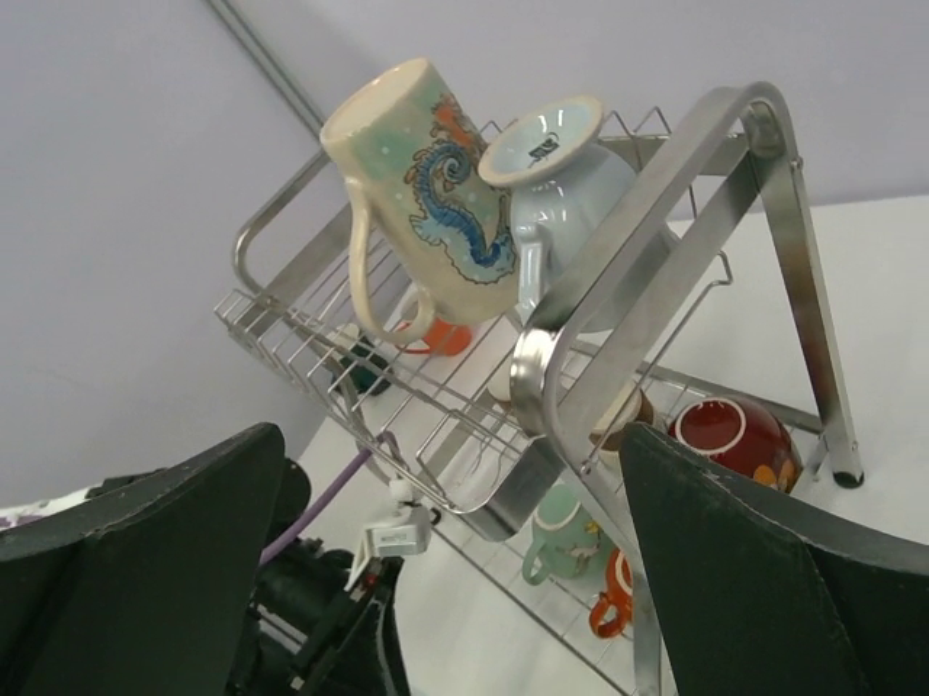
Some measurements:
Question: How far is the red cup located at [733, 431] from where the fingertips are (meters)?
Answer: 0.380 m

